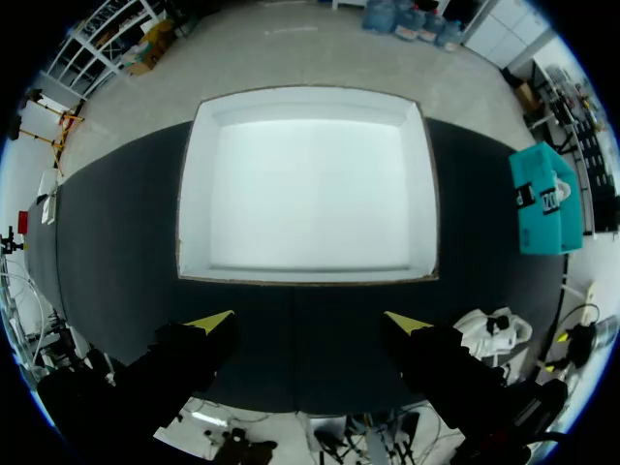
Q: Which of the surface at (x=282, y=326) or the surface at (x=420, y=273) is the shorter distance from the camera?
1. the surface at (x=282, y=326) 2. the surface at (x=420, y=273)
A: 2.
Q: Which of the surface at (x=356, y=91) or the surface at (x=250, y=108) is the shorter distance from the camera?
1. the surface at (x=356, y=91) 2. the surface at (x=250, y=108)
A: 1.
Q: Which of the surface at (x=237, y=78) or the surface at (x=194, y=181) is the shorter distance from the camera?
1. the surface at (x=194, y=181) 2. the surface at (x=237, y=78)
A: 1.
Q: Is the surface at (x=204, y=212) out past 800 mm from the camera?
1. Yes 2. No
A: 2.
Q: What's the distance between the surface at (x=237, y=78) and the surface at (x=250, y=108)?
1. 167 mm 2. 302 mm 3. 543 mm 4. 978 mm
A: 1.
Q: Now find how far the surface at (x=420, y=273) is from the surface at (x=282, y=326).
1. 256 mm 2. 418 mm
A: 1.
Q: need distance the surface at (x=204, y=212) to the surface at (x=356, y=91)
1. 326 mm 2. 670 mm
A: 1.
